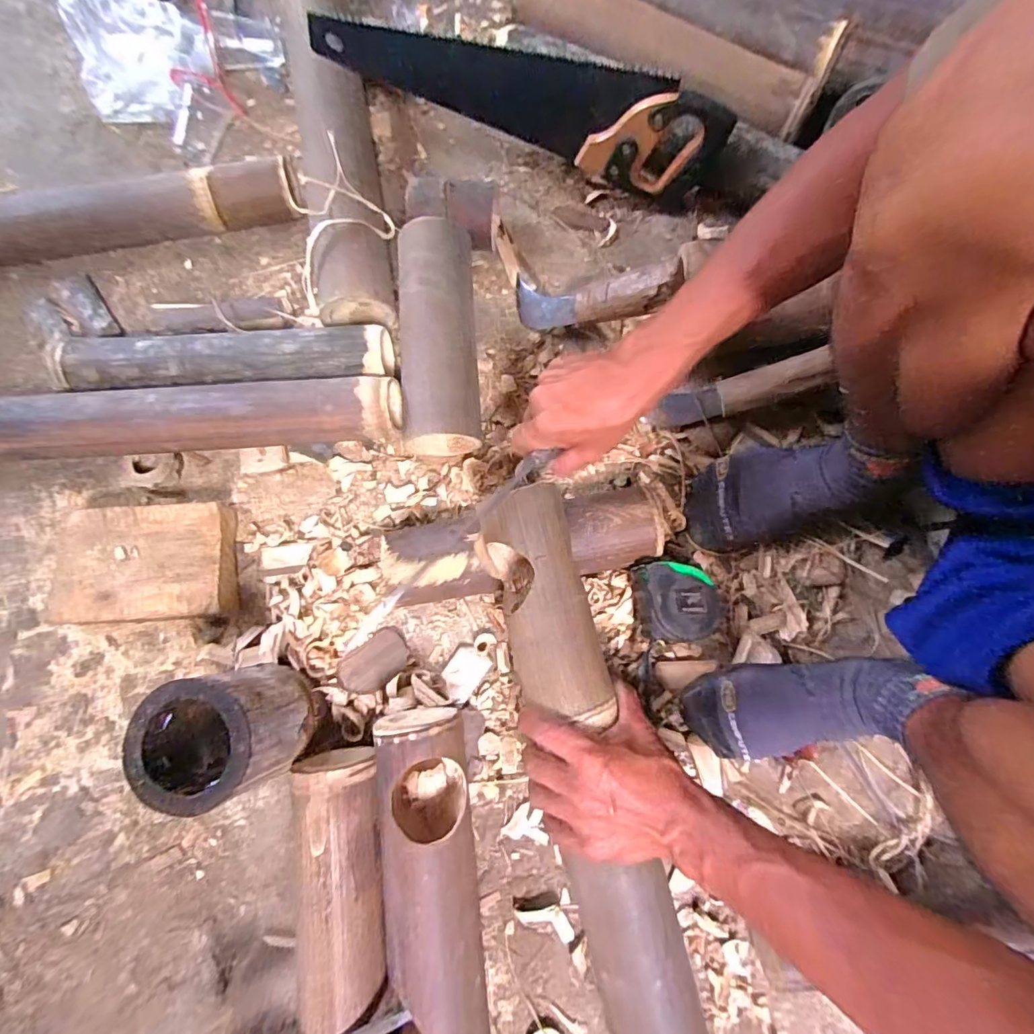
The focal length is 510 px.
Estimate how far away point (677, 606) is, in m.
0.49
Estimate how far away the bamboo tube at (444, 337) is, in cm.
54.9
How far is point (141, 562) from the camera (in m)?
0.49
